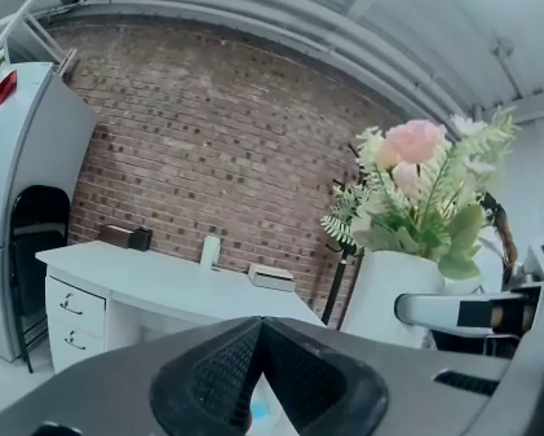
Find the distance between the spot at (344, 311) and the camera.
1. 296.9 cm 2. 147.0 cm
2.
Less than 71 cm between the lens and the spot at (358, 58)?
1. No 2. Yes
1.
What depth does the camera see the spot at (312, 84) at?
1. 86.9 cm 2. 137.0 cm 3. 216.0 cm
2.
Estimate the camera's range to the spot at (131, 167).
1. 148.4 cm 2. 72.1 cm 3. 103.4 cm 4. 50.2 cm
3.
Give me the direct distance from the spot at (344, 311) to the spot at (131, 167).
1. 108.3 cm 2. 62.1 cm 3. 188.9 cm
3.
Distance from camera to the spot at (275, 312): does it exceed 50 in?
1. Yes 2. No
2.
